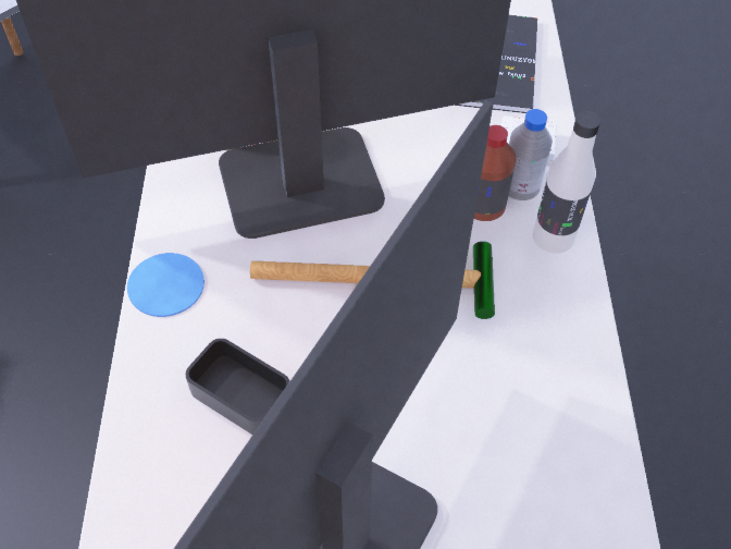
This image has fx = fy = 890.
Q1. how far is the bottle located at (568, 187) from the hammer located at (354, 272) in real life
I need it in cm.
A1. 30.1 cm.

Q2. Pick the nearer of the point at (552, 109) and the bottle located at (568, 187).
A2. The bottle located at (568, 187).

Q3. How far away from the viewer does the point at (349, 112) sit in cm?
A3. 122.1 cm.

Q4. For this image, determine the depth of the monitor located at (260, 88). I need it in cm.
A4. 114.2 cm.

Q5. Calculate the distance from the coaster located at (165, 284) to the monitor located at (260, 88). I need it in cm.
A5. 29.1 cm.

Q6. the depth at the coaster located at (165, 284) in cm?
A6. 120.3 cm.

